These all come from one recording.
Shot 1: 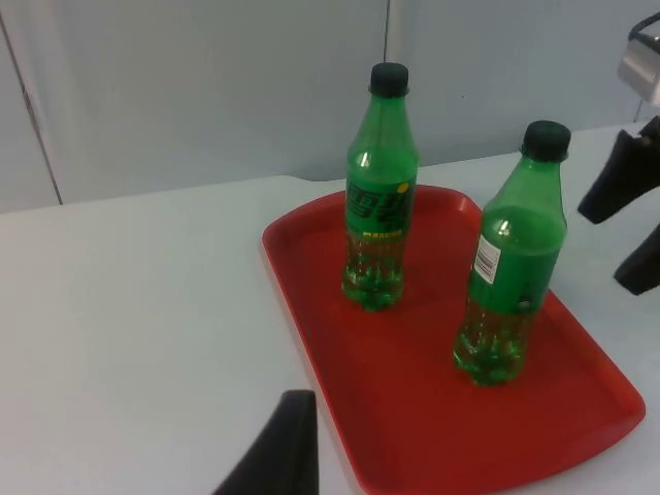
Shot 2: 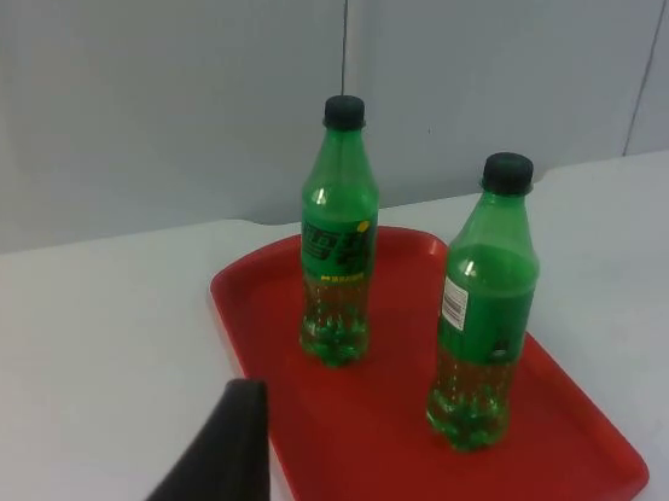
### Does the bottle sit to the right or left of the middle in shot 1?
right

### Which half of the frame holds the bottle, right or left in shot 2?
right

